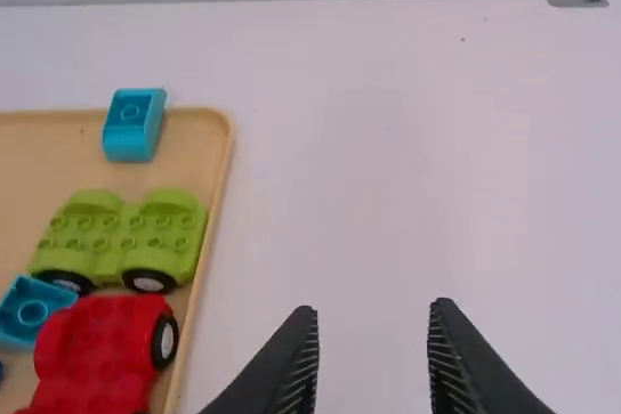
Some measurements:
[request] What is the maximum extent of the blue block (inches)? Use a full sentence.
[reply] From one end to the other, the blue block is roughly 2.2 in.
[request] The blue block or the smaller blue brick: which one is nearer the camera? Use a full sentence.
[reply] Of the blue block and the smaller blue brick, the camera is closer to the smaller blue brick.
